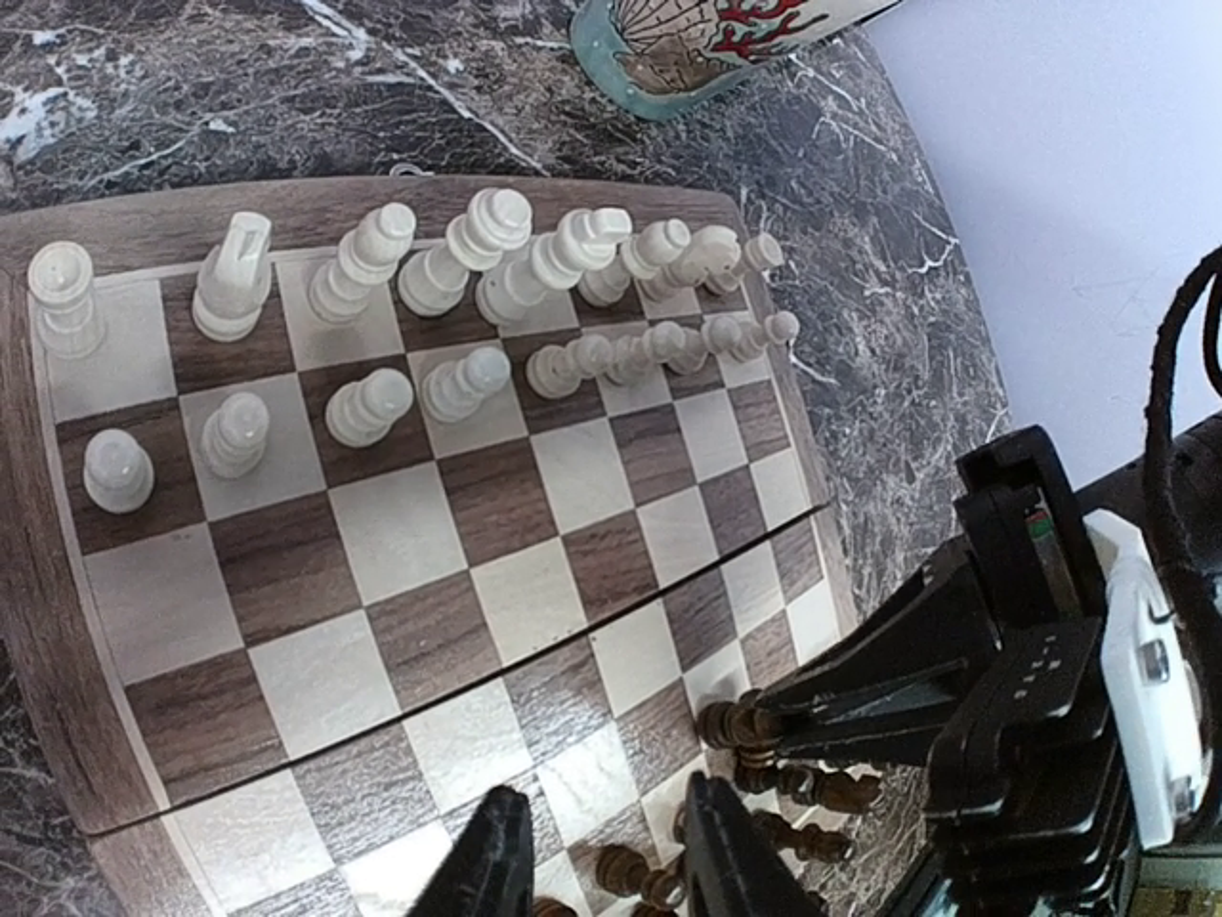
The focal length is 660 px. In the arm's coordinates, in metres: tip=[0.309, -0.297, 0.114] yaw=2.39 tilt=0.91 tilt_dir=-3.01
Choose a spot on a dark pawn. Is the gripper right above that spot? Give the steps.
Dark pawn: pixel (621, 874)
Spot straight below the gripper: (418, 737)
Gap right in the picture ≈ 0.059 m
Gap up in the picture ≈ -0.048 m
Picture right, in the arm's axes = (cos(yaw), sin(yaw)) = (cos(2.39), sin(2.39)) = (-0.731, 0.683)
Picture up, in the arm's axes = (-sin(yaw), cos(yaw)) = (-0.683, -0.731)
Move = gap right × picture right + gap up × picture up = 0.059 × (-0.731, 0.683) + (-0.048) × (-0.683, -0.731) = (-0.010, 0.075) m
Target = tip + move = (0.309, -0.297) + (-0.010, 0.075) = (0.299, -0.222) m
Length of the move = √((-0.010)² + 0.075²) = 0.076 m
Lined up (within 0.02 m)? 0.076 ≥ 0.02, so no
